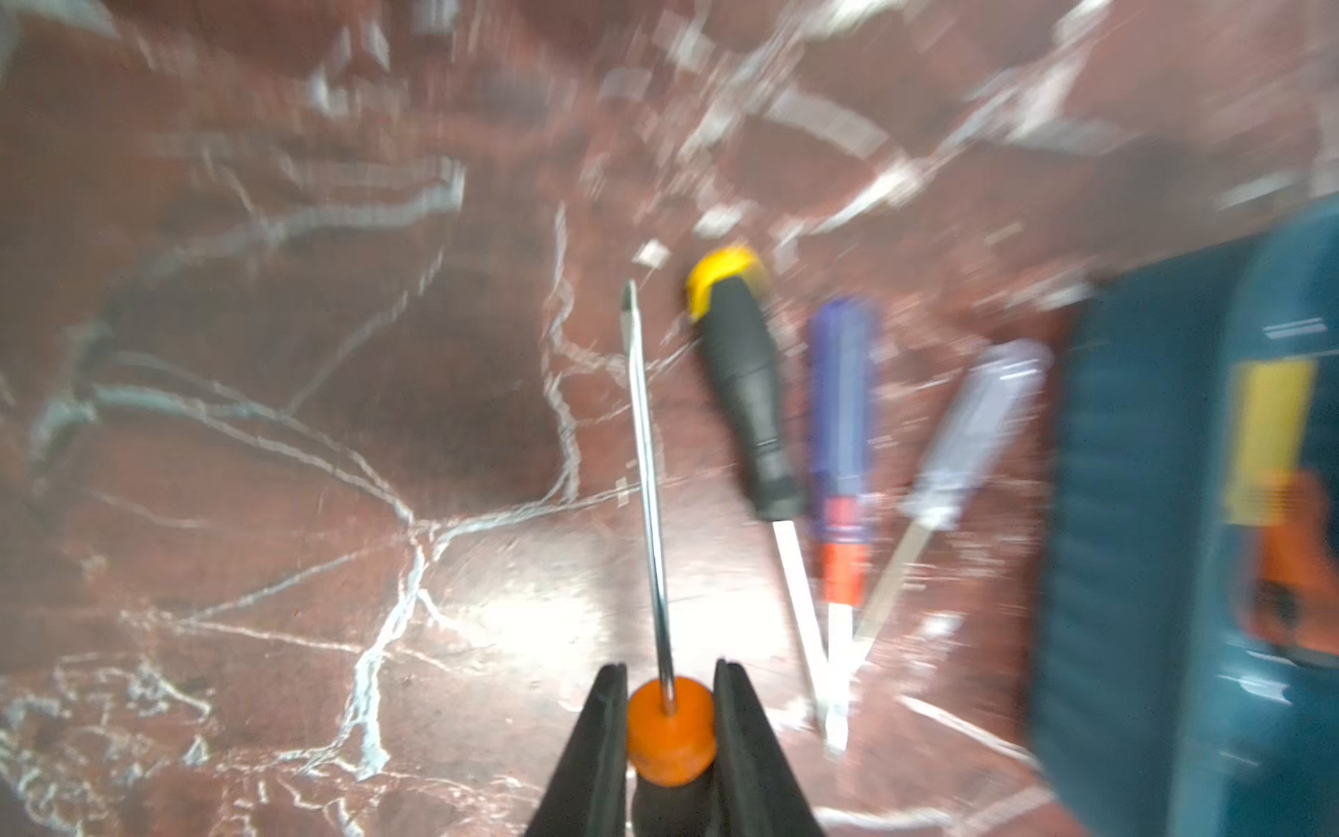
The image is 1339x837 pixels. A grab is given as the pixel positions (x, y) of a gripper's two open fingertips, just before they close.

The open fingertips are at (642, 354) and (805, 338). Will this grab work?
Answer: Yes

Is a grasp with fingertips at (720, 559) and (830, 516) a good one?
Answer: No

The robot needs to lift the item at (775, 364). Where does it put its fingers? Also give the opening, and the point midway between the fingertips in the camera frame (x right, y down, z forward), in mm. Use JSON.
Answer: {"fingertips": [[680, 410], [796, 370]], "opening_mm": 45, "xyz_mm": [25, -9, 167]}

